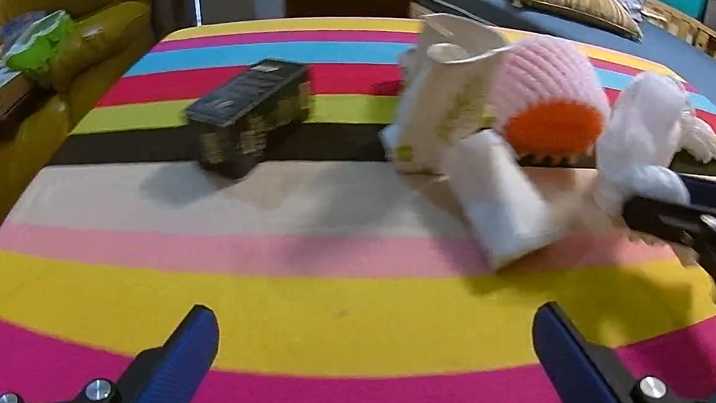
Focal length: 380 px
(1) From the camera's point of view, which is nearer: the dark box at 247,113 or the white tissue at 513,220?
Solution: the white tissue
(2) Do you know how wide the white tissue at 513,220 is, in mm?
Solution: 37 mm
